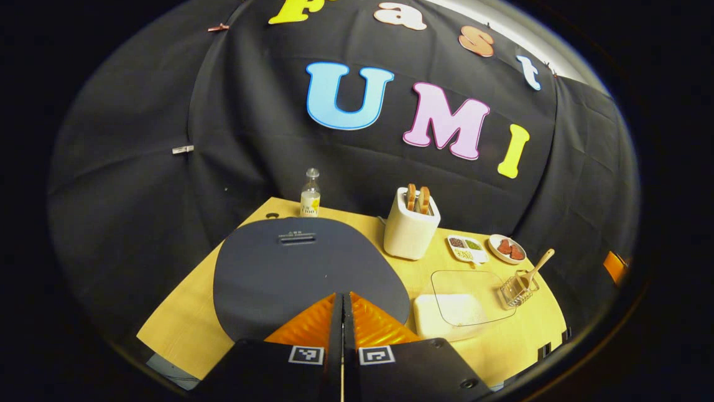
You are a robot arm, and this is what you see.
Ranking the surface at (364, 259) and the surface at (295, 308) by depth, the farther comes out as the surface at (364, 259).
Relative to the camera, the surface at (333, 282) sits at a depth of nineteen centimetres.
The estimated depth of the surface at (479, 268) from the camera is fifty-four centimetres.
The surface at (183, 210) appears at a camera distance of sixty centimetres.
